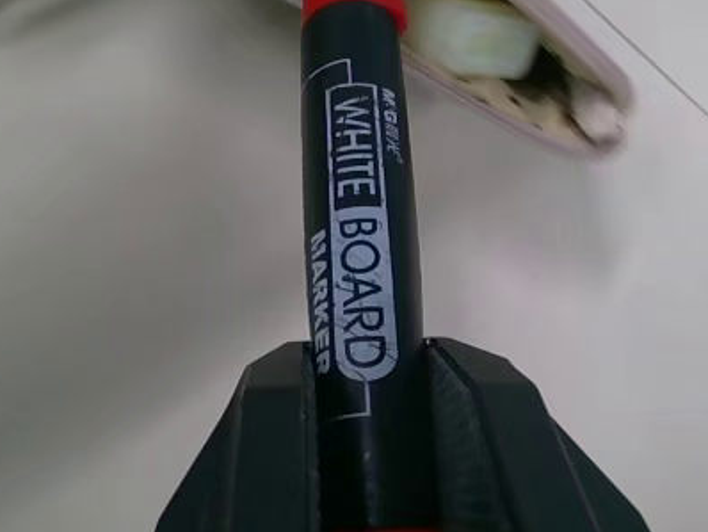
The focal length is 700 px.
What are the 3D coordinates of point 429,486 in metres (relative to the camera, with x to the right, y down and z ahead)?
(0.009, 0.027, 0.084)

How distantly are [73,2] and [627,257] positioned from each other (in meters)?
0.186

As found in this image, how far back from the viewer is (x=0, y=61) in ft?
0.645

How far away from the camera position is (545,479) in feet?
0.214

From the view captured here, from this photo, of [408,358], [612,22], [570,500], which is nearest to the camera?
[570,500]

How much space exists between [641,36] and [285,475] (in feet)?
0.887

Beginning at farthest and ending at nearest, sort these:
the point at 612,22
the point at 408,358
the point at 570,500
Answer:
the point at 612,22 → the point at 408,358 → the point at 570,500

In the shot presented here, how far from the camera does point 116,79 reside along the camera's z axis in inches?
7.94

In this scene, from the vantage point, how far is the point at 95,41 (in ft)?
0.674

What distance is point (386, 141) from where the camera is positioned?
10.6 cm

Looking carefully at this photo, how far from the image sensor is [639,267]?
0.734 ft

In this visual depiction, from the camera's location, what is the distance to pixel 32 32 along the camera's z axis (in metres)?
0.203

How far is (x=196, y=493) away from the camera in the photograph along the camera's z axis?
6.6cm

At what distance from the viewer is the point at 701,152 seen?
26.1cm

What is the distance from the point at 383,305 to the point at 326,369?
1.2 centimetres

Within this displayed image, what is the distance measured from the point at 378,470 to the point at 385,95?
0.058 meters

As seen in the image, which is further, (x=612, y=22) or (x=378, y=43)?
(x=612, y=22)

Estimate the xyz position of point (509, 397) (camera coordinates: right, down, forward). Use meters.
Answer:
(0.017, 0.014, 0.076)

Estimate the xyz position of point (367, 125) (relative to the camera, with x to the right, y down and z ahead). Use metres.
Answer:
(0.002, -0.021, 0.107)

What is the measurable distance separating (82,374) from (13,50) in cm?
10.0

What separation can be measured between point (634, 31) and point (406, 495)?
0.254 m

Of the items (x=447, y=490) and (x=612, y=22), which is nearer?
(x=447, y=490)
